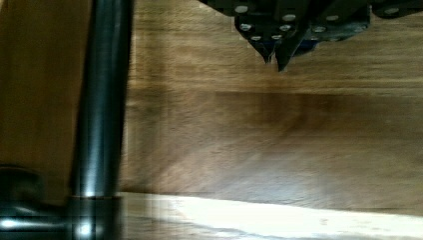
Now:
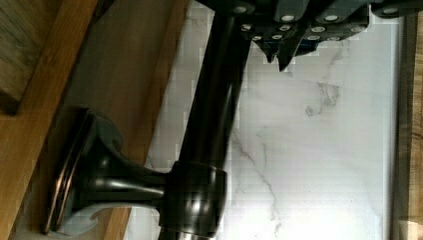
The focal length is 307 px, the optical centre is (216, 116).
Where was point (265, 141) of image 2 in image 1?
out of view
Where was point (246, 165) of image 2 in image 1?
out of view
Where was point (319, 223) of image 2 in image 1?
out of view
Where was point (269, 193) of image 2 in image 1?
out of view
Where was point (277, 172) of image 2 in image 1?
out of view
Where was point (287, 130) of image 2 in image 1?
out of view
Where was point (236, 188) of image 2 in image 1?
out of view
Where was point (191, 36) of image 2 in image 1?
out of view
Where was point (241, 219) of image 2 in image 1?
out of view
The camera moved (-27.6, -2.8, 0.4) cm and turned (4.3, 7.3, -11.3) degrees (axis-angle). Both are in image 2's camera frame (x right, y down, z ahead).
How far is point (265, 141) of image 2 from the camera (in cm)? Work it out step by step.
Match in image 1: out of view, so can't triangulate
Estimated depth ≈ 21.1 cm
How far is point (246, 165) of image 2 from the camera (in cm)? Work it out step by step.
Match in image 1: out of view, so can't triangulate
Estimated depth ≈ 20.6 cm
